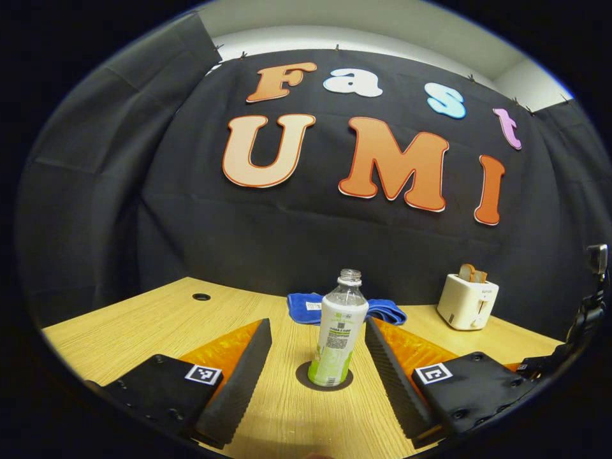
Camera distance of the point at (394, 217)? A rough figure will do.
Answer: Approximately 58 cm.
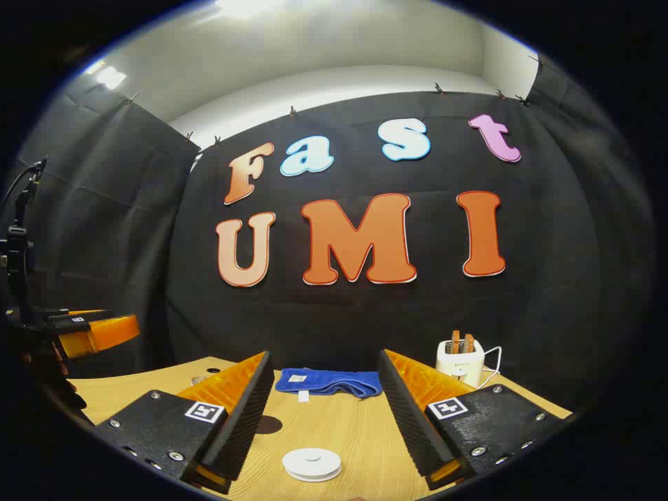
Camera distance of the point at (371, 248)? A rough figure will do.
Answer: Approximately 68 cm.
